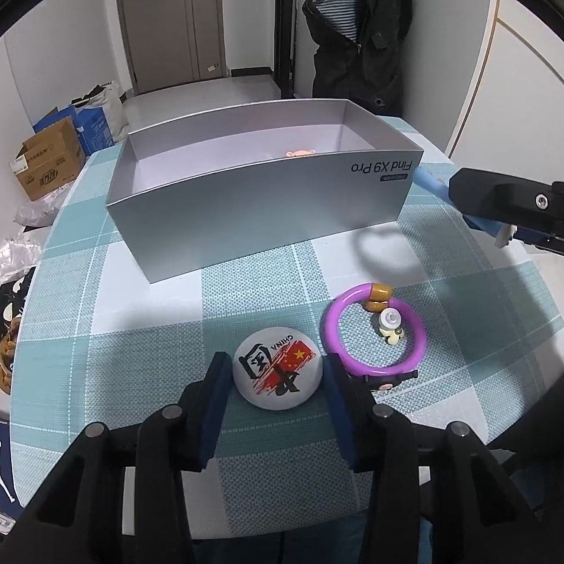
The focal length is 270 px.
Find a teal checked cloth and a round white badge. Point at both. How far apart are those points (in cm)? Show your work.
Teal checked cloth: at (137, 330), depth ≈ 13.7 cm
Round white badge: at (278, 374), depth ≈ 11.5 cm
Offset in the image plane ≈ 8.1 cm
Depth offset = 13.7 - 11.5 = 2.2 cm
Straight-line distance = √(offset in the image plane² + depth offset²) = √(8.1² + 2.2²) = 8.4 cm
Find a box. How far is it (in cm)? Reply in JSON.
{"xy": [263, 213], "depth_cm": 14.0}
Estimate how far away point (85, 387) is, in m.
0.117
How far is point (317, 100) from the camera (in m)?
0.174
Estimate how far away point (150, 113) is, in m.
1.344
